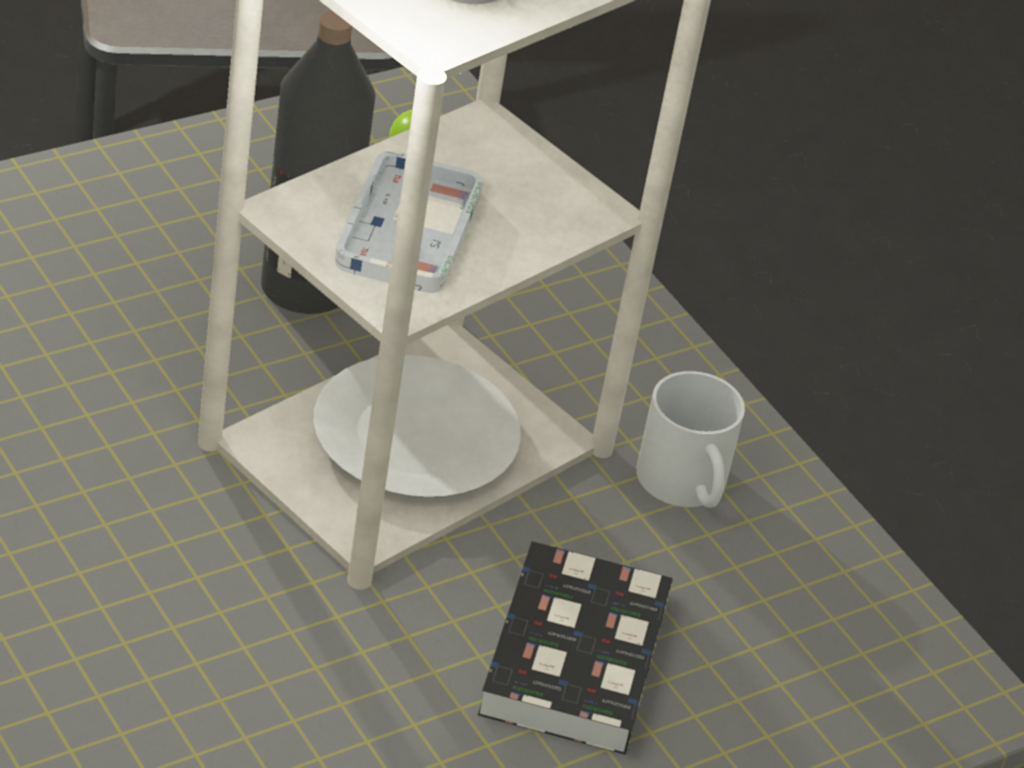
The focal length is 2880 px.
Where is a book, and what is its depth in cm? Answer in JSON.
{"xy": [576, 648], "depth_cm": 244.4}
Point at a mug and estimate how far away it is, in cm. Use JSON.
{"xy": [690, 439], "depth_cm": 258.6}
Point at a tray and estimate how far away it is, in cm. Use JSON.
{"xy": [380, 217], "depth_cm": 244.7}
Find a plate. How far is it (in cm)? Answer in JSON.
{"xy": [431, 430], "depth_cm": 265.1}
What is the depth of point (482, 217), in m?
2.47
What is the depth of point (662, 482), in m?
2.63
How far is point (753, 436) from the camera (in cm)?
272.6
